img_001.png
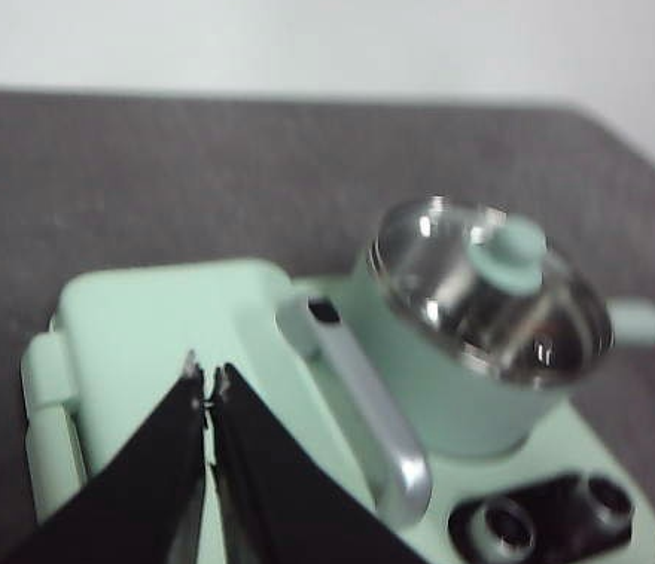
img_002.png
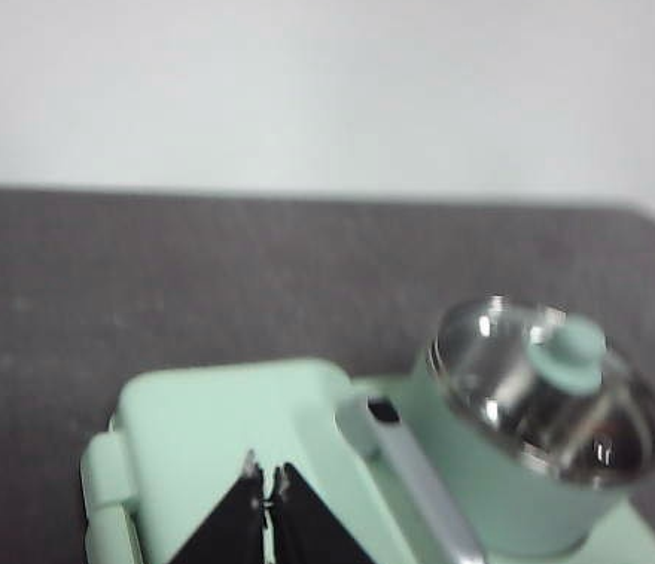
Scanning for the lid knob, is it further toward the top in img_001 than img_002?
yes
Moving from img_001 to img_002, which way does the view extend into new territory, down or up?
up
